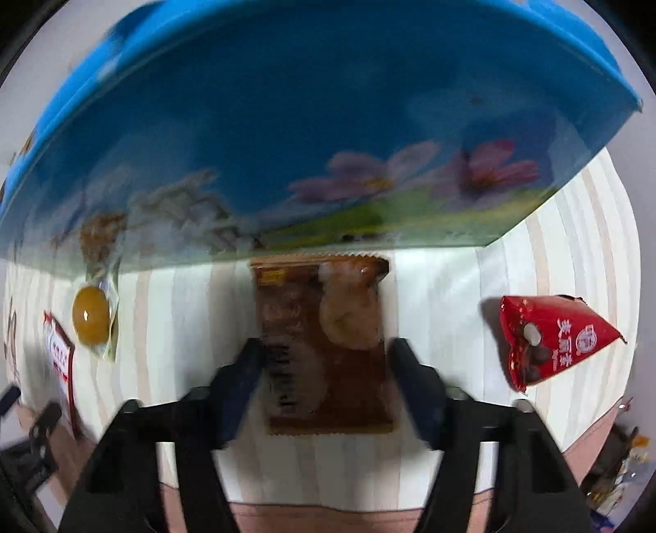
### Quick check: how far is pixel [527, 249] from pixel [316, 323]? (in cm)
13.8 centimeters or so.

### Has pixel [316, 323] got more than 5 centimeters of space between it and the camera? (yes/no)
Yes.

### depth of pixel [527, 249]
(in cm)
Looks like 12.3 centimeters.

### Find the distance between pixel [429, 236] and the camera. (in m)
About 0.112 meters.

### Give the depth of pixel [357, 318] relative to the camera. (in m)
That's 0.119 meters.

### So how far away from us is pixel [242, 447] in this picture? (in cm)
Somewhere near 12.0 centimeters.

